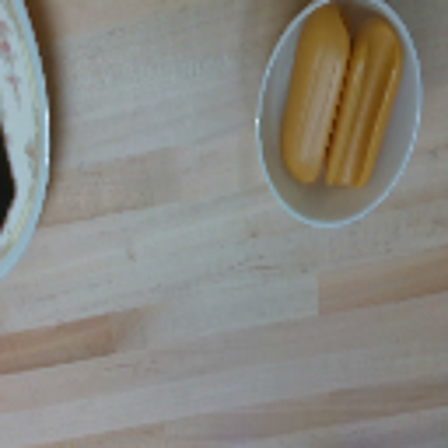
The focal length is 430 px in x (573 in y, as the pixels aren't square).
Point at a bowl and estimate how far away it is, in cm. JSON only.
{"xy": [316, 204], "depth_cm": 31.5}
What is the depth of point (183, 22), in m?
0.311
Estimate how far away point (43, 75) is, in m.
0.313
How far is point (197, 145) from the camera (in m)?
0.344
